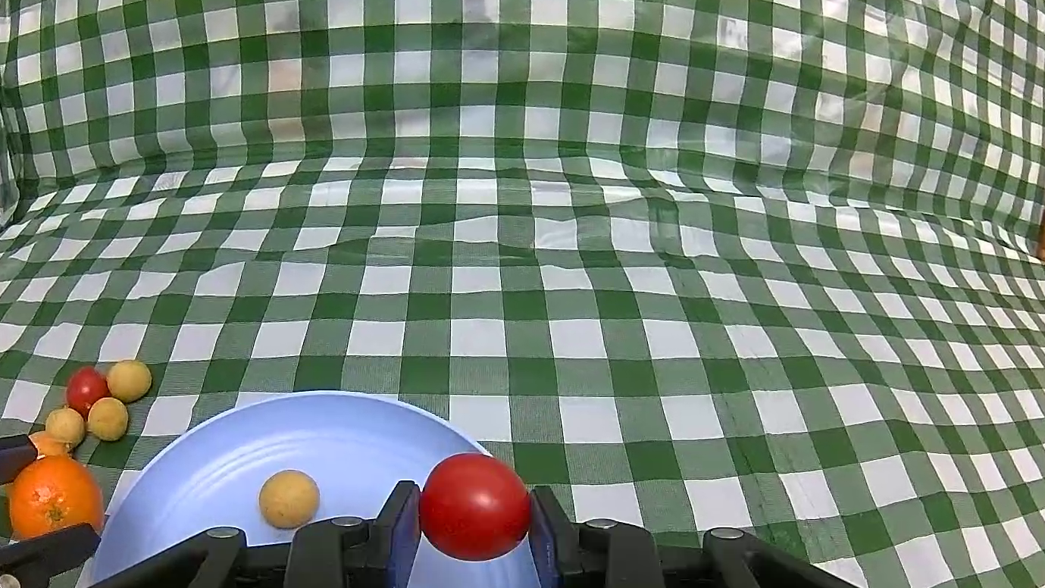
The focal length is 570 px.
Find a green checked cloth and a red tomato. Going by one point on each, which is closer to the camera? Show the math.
Green checked cloth: at (632, 350), depth: about 35.1 cm
Red tomato: at (474, 504), depth: about 13.6 cm
Compare the depths: 13.6 < 35.1
Closer: red tomato
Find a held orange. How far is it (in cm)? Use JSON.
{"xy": [55, 498], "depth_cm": 14.6}
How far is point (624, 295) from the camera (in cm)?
38.5
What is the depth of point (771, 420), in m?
0.31
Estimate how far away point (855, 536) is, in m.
0.25
